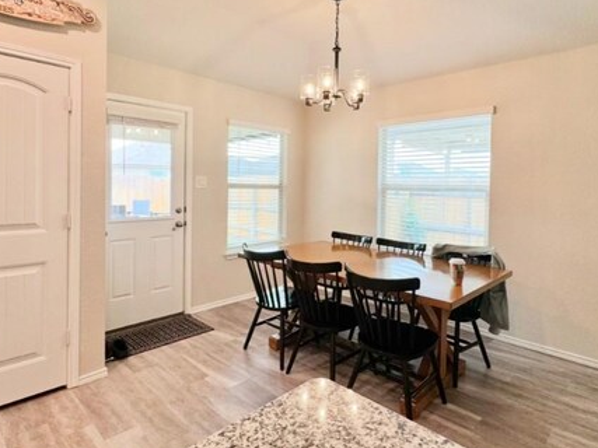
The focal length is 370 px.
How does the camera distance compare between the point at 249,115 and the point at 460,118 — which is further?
the point at 249,115

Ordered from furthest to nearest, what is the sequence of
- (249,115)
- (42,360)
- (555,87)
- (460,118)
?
(249,115), (460,118), (555,87), (42,360)

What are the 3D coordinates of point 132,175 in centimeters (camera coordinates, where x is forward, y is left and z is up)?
(357, 157, 48)

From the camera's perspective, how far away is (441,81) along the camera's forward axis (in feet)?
11.9

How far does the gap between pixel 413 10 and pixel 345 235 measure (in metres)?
2.15

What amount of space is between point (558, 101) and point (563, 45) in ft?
1.45

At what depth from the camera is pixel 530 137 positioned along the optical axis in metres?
3.12

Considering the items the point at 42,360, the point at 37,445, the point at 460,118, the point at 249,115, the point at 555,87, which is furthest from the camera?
the point at 249,115

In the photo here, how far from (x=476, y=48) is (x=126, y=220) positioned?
11.5 ft

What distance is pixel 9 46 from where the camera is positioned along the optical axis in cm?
213

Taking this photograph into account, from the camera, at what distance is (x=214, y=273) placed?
4244 millimetres

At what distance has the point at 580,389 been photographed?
260cm

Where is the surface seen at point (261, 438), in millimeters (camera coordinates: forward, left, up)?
(748, 69, -402)

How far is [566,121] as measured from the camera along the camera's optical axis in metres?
2.91

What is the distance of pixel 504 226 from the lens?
335cm

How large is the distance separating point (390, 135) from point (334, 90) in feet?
6.11

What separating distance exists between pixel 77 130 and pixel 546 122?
11.8ft

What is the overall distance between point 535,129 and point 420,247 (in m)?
1.43

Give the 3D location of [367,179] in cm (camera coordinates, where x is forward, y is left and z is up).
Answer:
(433, -82, 54)

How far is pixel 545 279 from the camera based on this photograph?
314cm

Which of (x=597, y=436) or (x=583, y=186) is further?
(x=583, y=186)

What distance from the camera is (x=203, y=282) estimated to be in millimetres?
4145

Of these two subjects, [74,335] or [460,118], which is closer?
[74,335]
